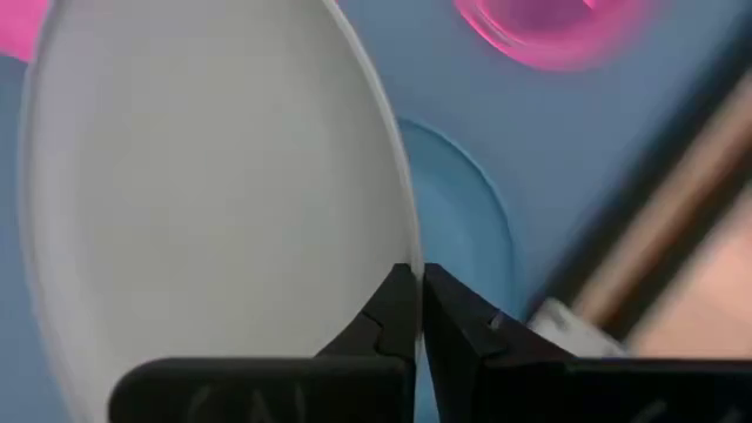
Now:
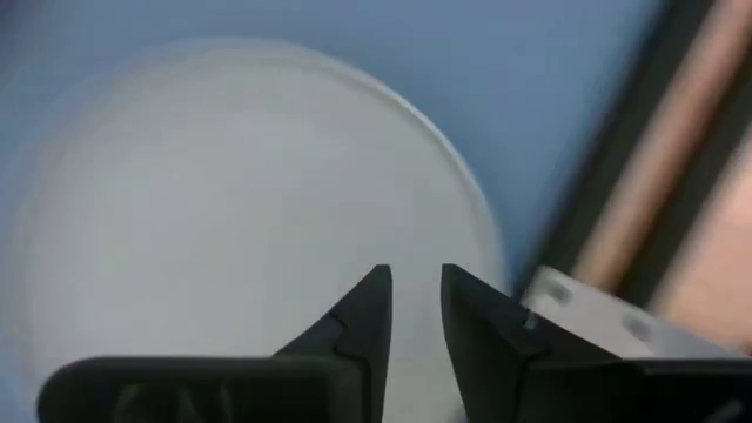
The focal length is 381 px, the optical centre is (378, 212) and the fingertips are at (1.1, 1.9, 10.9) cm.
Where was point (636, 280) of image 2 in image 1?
[618, 320]
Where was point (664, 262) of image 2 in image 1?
[642, 311]
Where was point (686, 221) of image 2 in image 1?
[664, 283]
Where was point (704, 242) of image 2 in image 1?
[675, 302]
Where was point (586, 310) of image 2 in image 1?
[577, 336]
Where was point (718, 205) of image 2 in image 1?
[690, 275]
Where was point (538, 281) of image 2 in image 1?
[544, 308]
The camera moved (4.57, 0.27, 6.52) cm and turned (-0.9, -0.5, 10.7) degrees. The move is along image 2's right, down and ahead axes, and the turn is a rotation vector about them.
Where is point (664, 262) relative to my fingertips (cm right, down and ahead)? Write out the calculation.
Match in image 1: (642, 311)
Lens distortion: small
With the camera's turn undone = (642, 311) rotated by (0.9, 0.5, -10.7) degrees = (659, 254)
Parallax in y = 254 - 262 = -8 px, too small to triangulate
Depth by eye ≈ 22.3 cm
Right of the camera ≈ 16.9 cm
Down from the camera ≈ 2.9 cm
Offset = (right, down, depth) - fingertips = (16.9, 2.9, 22.3) - (1.1, 1.9, 10.9) = (15.8, 1.0, 11.4) cm
Between the fingers? no
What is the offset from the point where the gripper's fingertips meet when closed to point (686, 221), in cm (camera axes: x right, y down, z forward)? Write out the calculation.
Match in image 1: (664, 283)
Lens distortion: small, but the point shifts too little to triangulate reliably
Depth by eye ≈ 22.1 cm
Right of the camera ≈ 18.1 cm
Down from the camera ≈ 0.5 cm
Offset = (right, down, depth) - fingertips = (18.1, 0.5, 22.1) - (1.1, 1.9, 10.9) = (17.0, -1.4, 11.2) cm
Between the fingers? no
